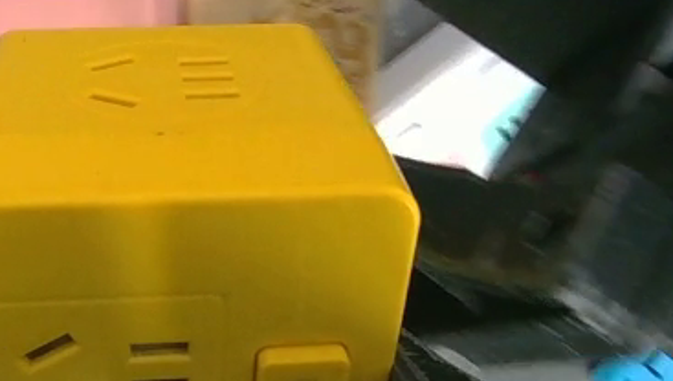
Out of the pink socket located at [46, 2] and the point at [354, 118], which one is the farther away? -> The pink socket located at [46, 2].
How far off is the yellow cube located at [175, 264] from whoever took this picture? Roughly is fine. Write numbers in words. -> Nine centimetres.
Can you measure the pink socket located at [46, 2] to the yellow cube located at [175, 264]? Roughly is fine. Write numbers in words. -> Eleven centimetres.
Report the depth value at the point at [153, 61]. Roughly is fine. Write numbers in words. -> Twelve centimetres.
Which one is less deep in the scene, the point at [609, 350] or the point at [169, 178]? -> The point at [169, 178].
